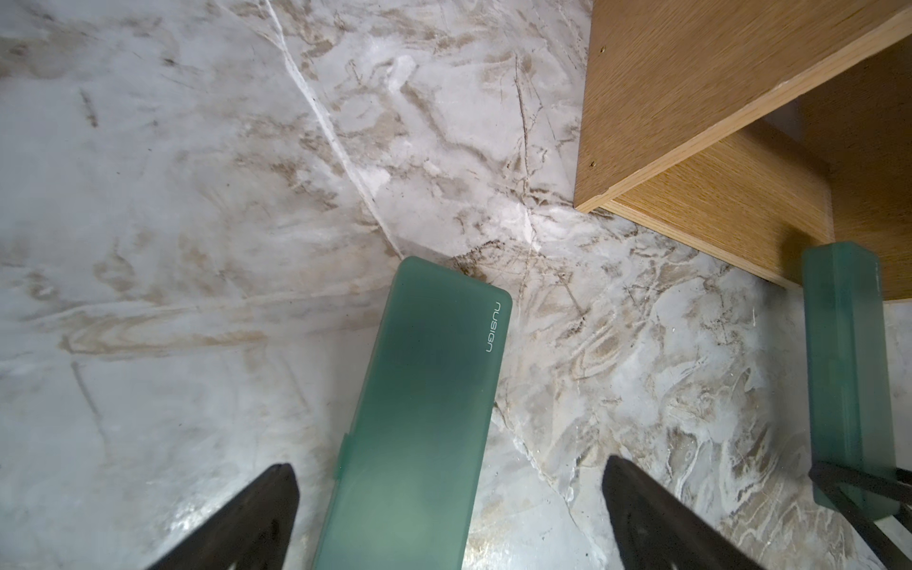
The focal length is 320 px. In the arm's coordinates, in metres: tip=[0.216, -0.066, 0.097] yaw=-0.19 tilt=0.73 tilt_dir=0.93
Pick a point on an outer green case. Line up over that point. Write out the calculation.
Outer green case: at (413, 444)
Where the gripper would land: (403, 432)
Error right in the image ≈ 0.005 m
Error up in the image ≈ -0.006 m
Image right, in the arm's axes = (cos(yaw), sin(yaw)) = (cos(-0.19), sin(-0.19)) = (0.982, -0.189)
Image up, in the arm's axes = (-sin(yaw), cos(yaw)) = (0.189, 0.982)
Move = error right × image right + error up × image up = 0.005 × (0.982, -0.189) + (-0.006) × (0.189, 0.982) = (0.004, -0.007) m
Target = tip + move = (0.216, -0.066) + (0.004, -0.007) = (0.220, -0.073) m
Distance to move = √(0.004² + (-0.007)²) = 0.008 m
Already lined up (within 0.02 m)? 0.008 < 0.02, so yes
